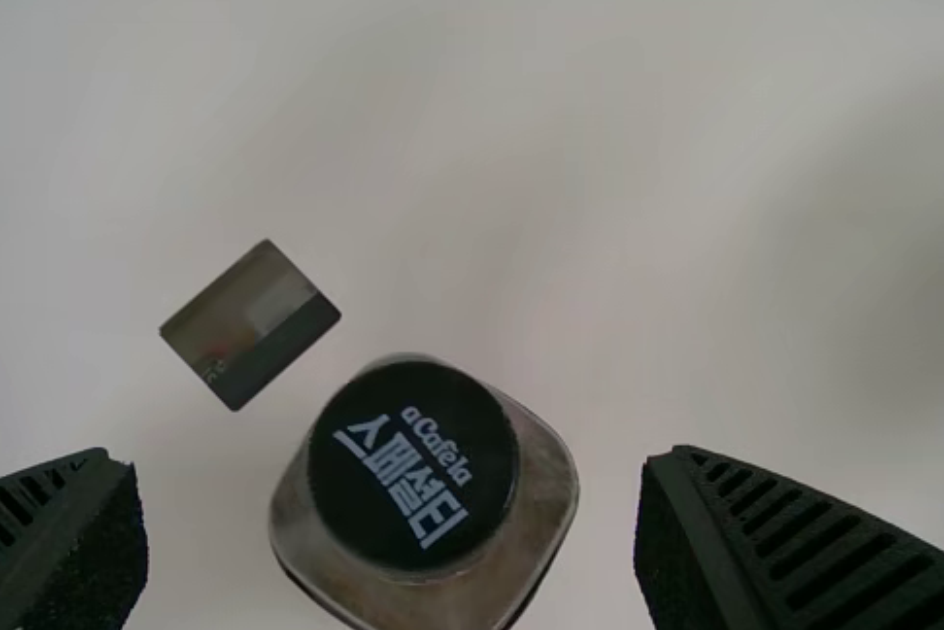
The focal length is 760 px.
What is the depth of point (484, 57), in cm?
35.0
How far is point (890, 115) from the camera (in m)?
0.34
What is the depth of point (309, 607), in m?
0.29
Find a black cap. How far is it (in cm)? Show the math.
Location: (412, 448)
Edges: (314, 425), (507, 503)
Span in pixels = √((507 − 314)² + (503 − 425)²) = 208 px
Actual span ≈ 3.7 cm
Depth = focal length × actual span ÷ span in pixels = 760 × 3.7 ÷ 208 = 13.5 cm
